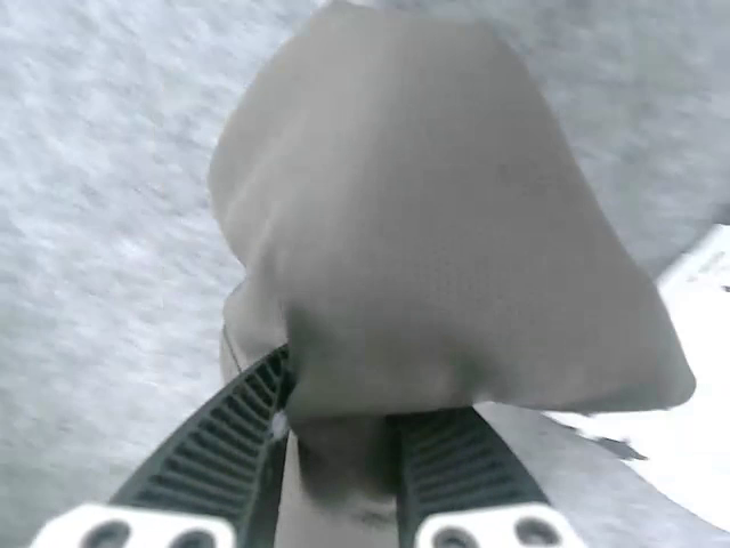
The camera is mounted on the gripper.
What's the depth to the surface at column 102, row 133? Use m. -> 0.238 m.
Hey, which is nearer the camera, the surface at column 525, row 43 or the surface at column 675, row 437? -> The surface at column 525, row 43.
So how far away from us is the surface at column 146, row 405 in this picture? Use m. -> 0.269 m.
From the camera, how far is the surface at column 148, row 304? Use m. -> 0.257 m.
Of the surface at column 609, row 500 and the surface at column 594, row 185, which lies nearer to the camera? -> The surface at column 594, row 185.
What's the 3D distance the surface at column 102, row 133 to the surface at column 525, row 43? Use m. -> 0.192 m.
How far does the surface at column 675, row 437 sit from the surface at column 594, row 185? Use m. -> 0.136 m.
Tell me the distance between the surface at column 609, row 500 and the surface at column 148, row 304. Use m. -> 0.256 m.
